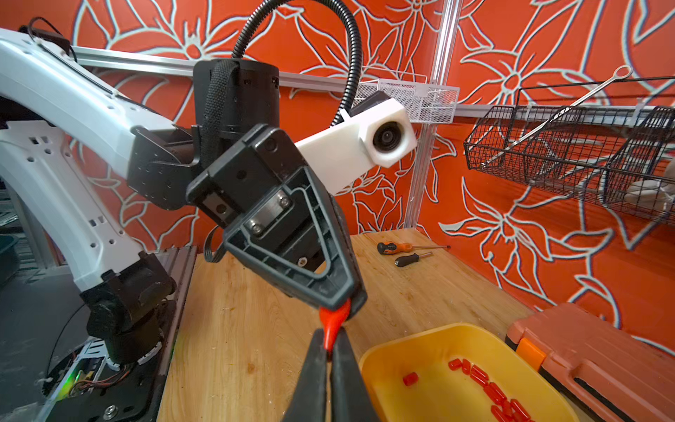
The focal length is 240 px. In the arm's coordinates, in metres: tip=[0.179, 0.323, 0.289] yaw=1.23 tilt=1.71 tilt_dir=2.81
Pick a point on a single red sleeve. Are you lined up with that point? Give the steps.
Single red sleeve: pixel (331, 326)
Where the gripper would land if lowered vertically: (331, 340)
Error right in the picture ≈ -0.001 m
Error up in the picture ≈ 0.000 m
Picture right, in the arm's axes = (cos(yaw), sin(yaw)) = (cos(1.23), sin(1.23)) = (0.334, 0.942)
Picture up, in the arm's axes = (-sin(yaw), cos(yaw)) = (-0.942, 0.334)
Move = error right · picture right + error up · picture up = -0.001 · (0.334, 0.942) + 0.000 · (-0.942, 0.334) = (0.000, -0.001) m
Target = tip + move = (0.179, 0.323) + (0.000, -0.001) = (0.179, 0.322) m
Length of the move = √(0.000² + (-0.001)²) = 0.001 m
Lined up (within 0.02 m)? 0.001 < 0.02, so yes
